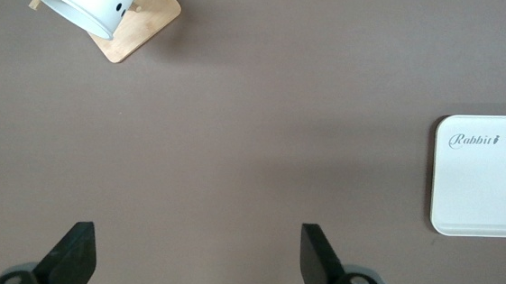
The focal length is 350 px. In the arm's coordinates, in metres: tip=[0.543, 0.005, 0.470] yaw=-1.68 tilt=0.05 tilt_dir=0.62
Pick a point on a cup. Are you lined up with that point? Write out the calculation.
Cup: pixel (94, 0)
Where the gripper would land: (224, 131)
Offset right in the picture ≈ -0.117 m
Offset up in the picture ≈ 0.164 m
Picture right, in the arm's axes = (cos(yaw), sin(yaw)) = (cos(-1.68), sin(-1.68)) = (-0.109, -0.994)
Picture up, in the arm's axes = (-sin(yaw), cos(yaw)) = (0.994, -0.109)
Move = offset right × picture right + offset up × picture up = -0.117 × (-0.109, -0.994) + 0.164 × (0.994, -0.109) = (0.176, 0.098) m
Goal = tip + move = (0.543, 0.005) + (0.176, 0.098) = (0.719, 0.103) m
Length of the move = √(0.176² + 0.098²) = 0.201 m
Lined up (within 0.02 m)? 0.201 ≥ 0.02, so no
